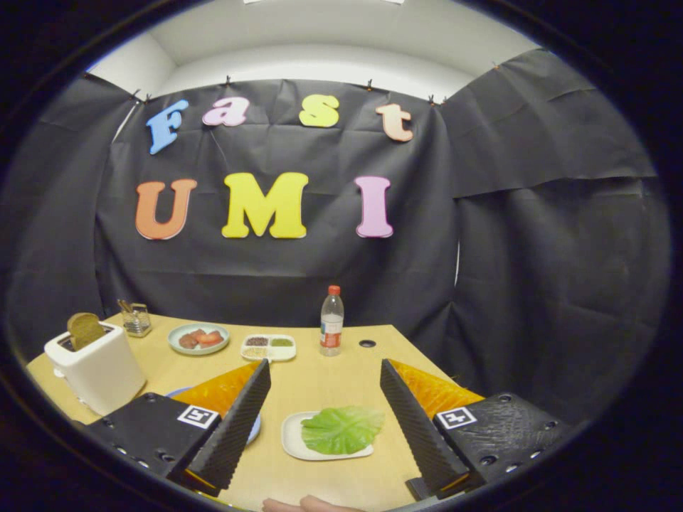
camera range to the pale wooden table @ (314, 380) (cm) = 47.1
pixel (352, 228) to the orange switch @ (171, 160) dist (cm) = No orange switch in this image
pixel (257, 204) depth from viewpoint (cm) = 88.6
